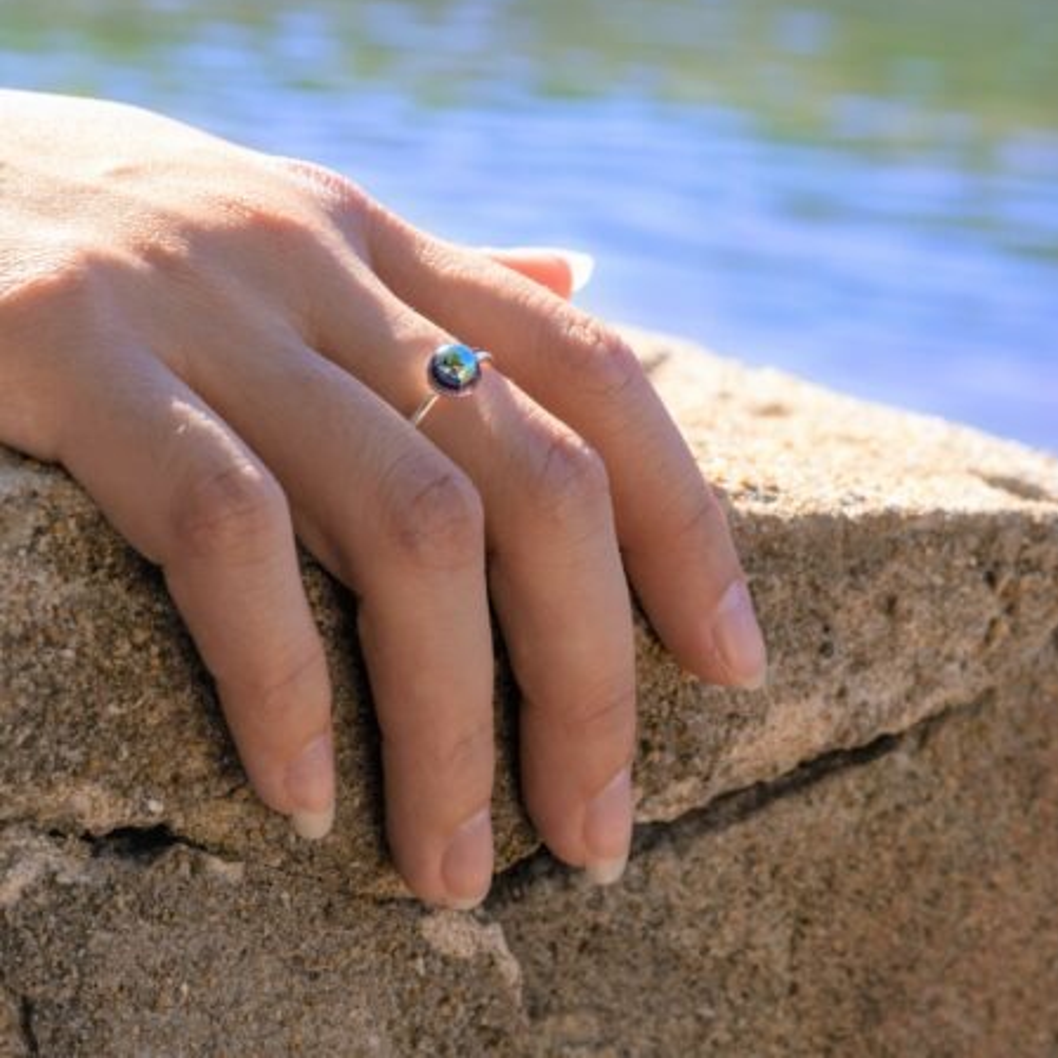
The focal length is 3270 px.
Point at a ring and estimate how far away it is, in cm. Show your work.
Location: (452, 374)
Opposite edges: (412, 421), (475, 350)
Size in pixels = sqrt((475 - 412)^2 + (421 - 350)^2) = 95 px
Real size ≈ 1.3 cm
Distance from the camera = focal length * real size / size in pixels = 3270 * 1.3 / 95 = 44.7 cm
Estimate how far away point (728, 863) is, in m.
0.504
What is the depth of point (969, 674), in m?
0.524
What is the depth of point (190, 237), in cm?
44.7
